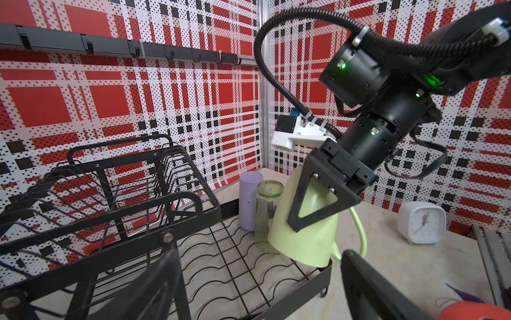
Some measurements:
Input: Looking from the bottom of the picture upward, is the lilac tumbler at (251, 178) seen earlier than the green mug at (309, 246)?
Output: no
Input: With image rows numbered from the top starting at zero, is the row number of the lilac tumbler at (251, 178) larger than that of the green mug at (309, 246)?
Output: no
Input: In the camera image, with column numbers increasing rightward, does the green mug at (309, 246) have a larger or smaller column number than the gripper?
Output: larger
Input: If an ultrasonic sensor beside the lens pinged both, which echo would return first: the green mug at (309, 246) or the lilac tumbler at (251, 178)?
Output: the green mug
